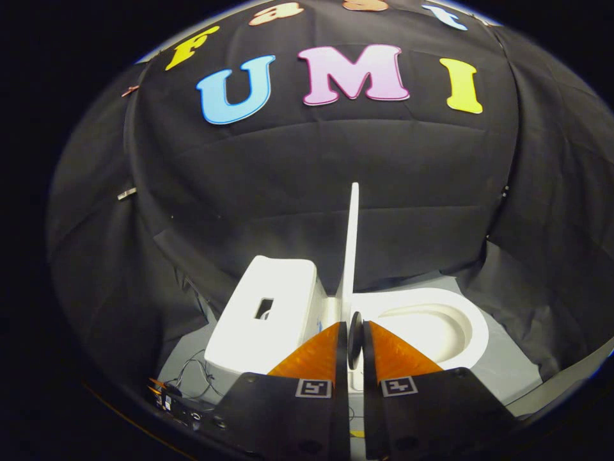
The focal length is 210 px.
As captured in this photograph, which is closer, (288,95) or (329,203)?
(288,95)

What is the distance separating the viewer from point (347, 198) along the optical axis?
2.739 ft

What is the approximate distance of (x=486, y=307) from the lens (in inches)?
34.29

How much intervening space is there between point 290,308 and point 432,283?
1148 millimetres

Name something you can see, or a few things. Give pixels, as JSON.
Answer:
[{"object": "toilet lid", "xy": [352, 243]}]

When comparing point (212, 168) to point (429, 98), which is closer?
point (429, 98)

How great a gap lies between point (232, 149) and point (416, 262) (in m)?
1.13

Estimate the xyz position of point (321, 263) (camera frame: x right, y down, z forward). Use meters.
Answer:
(0.073, 0.200, 1.084)

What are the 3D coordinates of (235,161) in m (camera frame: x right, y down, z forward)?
(-0.317, -0.327, 0.793)

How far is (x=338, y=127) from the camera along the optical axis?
0.66m

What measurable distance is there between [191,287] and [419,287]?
1742mm

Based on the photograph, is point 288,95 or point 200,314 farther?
point 200,314

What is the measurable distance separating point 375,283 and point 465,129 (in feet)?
3.56

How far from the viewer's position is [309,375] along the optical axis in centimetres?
7.6

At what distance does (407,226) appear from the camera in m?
0.87

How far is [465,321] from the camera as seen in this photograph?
0.44 metres

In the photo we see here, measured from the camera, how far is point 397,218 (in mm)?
853

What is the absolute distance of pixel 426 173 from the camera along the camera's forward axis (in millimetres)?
706
